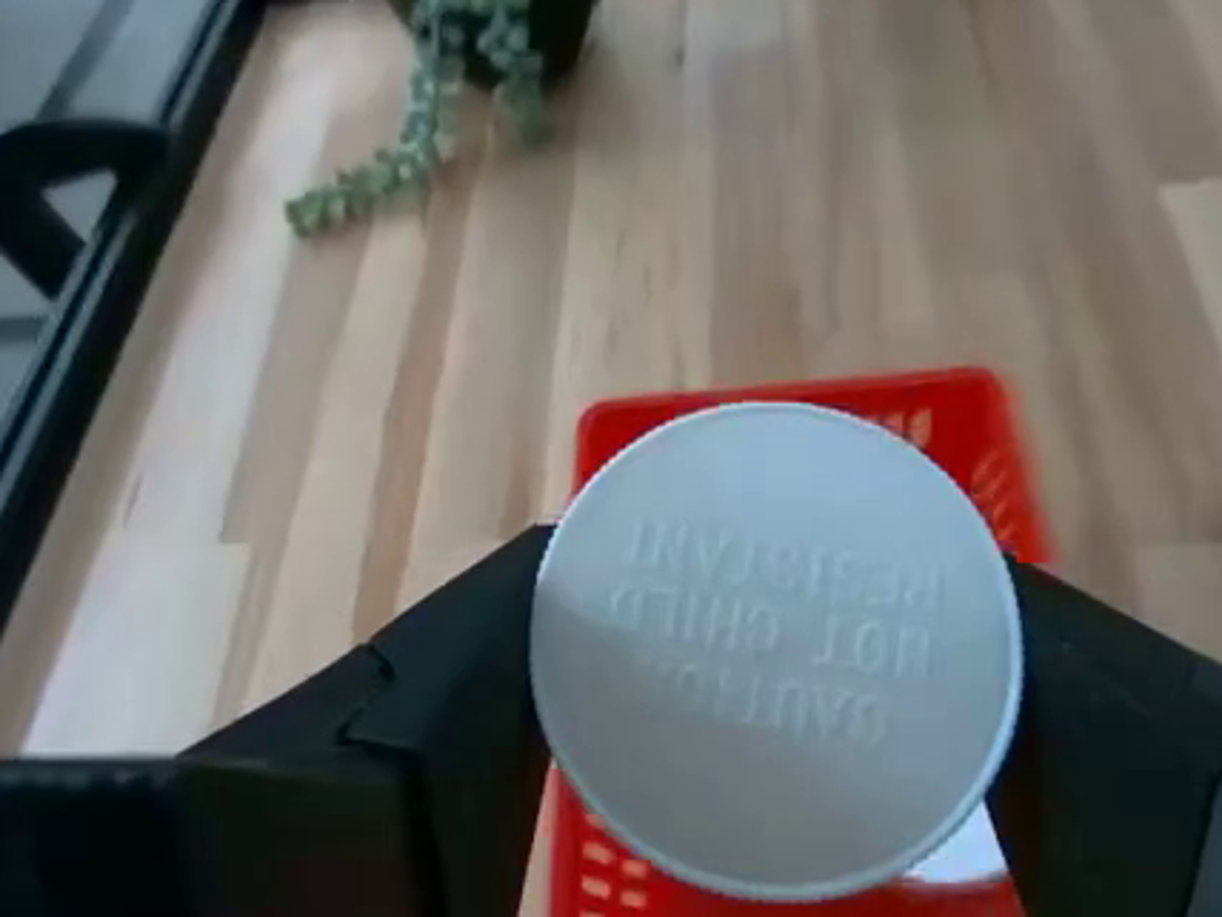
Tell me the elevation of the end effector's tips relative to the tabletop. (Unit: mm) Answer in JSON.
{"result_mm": 157}
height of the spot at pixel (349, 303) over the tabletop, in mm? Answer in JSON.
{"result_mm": 0}
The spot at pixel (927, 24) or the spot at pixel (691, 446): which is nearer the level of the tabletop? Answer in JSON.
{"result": "spot at pixel (927, 24)"}
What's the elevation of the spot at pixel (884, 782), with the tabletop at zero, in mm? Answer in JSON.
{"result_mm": 176}
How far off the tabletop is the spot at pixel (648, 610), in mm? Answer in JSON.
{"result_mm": 181}
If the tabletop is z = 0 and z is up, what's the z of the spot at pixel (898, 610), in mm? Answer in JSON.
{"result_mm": 179}
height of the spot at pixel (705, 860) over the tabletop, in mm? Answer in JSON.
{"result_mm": 175}
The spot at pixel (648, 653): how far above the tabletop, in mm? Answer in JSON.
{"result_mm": 180}
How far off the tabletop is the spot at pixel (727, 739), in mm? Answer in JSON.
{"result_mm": 178}
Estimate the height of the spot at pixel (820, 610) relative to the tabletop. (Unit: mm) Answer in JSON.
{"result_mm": 180}
